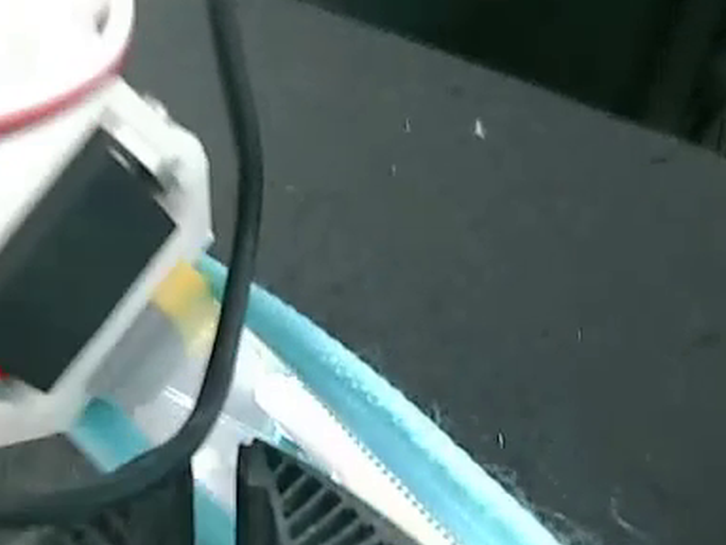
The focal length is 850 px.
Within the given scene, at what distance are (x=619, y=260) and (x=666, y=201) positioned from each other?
46 millimetres

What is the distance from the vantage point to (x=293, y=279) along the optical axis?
380 mm

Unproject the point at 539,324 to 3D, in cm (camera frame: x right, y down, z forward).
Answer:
(7.4, 2.2, 36.5)

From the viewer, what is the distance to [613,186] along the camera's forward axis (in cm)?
42.0

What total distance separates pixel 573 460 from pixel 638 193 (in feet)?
0.494

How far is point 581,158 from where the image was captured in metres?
0.433

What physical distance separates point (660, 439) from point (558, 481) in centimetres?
4.4

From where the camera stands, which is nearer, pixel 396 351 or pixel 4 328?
pixel 4 328

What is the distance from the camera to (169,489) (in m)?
0.117

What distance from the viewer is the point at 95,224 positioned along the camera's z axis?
14.0cm

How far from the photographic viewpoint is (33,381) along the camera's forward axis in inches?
5.64

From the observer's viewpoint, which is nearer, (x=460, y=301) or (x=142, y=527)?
(x=142, y=527)

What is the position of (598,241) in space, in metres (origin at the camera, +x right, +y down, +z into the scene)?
(0.105, -0.014, 0.396)

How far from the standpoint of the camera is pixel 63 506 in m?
0.106

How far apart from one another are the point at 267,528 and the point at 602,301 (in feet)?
0.932

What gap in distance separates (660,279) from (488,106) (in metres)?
0.132

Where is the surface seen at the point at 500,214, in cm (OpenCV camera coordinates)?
(6.3, -2.6, 40.6)

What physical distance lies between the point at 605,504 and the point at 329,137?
226mm

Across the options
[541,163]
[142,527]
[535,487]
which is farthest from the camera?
[541,163]

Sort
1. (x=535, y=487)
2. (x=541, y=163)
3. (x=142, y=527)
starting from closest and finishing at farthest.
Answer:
(x=142, y=527)
(x=535, y=487)
(x=541, y=163)

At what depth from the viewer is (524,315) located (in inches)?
14.47

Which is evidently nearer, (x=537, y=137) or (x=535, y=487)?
(x=535, y=487)

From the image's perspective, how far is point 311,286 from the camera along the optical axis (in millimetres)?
376
